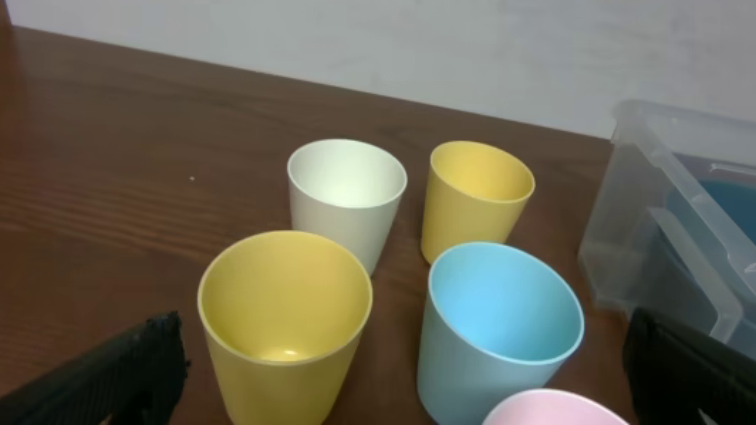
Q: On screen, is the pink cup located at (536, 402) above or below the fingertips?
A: In the photo, the pink cup located at (536, 402) is below the fingertips.
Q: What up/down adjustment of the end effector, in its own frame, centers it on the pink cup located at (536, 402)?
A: Jog 107 millimetres down.
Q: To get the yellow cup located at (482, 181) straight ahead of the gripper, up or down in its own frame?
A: You'd move down.
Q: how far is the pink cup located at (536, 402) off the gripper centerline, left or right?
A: Probably 63 millimetres to the right.
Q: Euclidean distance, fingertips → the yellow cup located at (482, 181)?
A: About 273 millimetres straight-line.
